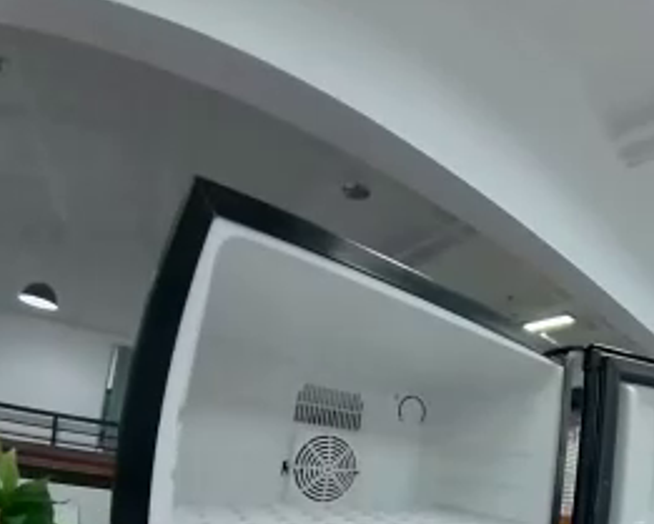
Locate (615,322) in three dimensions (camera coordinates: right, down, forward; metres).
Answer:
(1.870, 0.273, 2.045)

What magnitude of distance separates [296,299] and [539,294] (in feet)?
13.933

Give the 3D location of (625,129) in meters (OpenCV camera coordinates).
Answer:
(1.953, -1.148, 2.288)

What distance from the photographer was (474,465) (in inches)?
15.87

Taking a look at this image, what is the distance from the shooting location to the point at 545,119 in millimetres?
1965

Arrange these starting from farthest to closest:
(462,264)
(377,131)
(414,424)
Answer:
(462,264) > (377,131) > (414,424)

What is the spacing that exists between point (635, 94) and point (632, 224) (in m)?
0.919

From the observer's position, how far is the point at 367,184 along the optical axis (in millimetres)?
3021

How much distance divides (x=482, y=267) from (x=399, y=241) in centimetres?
89.1

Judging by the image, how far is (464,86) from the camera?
5.648 feet

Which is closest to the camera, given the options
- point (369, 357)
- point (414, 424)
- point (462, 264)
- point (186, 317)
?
point (186, 317)

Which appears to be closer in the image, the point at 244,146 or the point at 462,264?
the point at 244,146

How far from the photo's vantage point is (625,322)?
1.995 m

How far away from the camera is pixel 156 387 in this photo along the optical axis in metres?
0.212

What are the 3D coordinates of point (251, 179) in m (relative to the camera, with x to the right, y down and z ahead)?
(-0.567, -0.622, 3.179)

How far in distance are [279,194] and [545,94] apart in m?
2.029

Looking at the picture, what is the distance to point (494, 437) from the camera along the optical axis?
0.394 meters

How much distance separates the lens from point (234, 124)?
273.0 centimetres

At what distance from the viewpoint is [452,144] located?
1554 millimetres

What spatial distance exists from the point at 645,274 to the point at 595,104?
1.285 m

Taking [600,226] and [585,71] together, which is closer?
[600,226]

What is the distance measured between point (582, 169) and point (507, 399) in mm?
2194

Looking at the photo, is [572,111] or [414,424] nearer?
[414,424]
